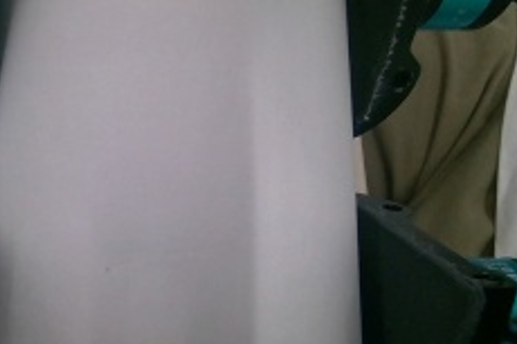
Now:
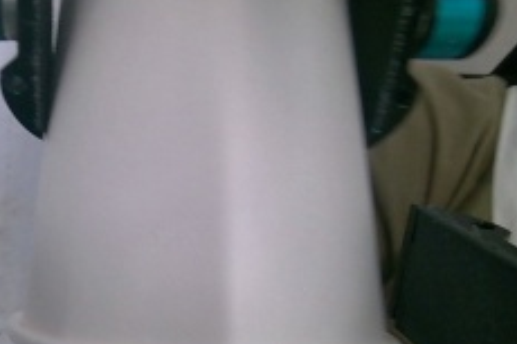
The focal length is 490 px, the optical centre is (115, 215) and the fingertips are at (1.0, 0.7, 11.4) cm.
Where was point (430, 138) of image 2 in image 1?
[440, 72]
